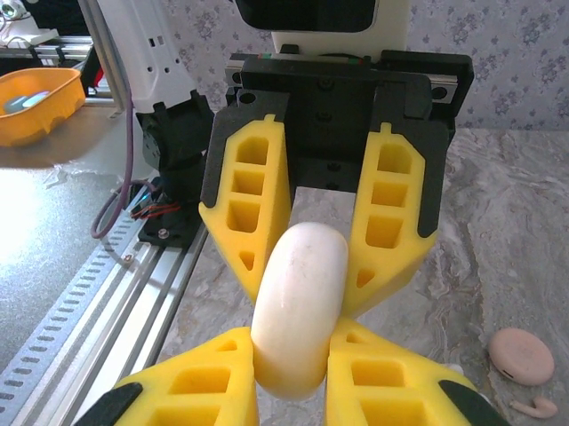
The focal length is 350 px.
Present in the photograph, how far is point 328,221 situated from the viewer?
46.5 cm

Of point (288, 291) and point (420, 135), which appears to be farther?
point (420, 135)

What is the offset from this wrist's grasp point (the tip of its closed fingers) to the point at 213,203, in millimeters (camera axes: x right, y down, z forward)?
(-25, -39, 24)

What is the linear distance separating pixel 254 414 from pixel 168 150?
377 mm

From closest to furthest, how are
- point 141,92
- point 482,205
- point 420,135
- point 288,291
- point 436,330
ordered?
point 288,291 < point 420,135 < point 436,330 < point 141,92 < point 482,205

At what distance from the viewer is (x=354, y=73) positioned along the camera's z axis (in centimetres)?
12.7

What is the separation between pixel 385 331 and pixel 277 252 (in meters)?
0.291

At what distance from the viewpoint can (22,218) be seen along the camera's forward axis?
0.486 metres

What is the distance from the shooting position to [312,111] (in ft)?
0.460

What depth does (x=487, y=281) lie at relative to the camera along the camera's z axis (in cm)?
38.2

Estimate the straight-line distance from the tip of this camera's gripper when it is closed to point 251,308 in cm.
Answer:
28.1

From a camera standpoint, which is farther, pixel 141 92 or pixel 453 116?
pixel 141 92

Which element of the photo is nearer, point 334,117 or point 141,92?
point 334,117

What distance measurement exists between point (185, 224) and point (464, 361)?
348 mm

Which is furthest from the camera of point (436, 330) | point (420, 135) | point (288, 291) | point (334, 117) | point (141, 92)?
point (141, 92)

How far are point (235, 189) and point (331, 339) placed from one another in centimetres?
6.1

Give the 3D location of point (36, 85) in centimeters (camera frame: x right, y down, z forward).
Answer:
(-57.7, -29.7, 79.6)

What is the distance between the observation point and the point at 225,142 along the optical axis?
12.3 cm

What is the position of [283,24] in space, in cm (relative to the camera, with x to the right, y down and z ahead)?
(-0.1, -5.9, 10.8)

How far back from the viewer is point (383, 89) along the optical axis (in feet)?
0.407

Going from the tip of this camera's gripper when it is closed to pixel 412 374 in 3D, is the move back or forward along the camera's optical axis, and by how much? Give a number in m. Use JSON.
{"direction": "back", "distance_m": 0.027}

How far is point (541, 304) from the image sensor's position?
14.10 inches

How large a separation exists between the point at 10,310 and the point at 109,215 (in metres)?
0.161

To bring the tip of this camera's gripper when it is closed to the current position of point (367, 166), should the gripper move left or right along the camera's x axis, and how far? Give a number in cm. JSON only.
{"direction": "right", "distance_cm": 2.6}

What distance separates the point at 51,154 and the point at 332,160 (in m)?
0.643

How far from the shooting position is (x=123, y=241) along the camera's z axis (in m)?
0.446

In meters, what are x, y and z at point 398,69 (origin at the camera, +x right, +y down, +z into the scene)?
(0.044, -0.056, 0.134)
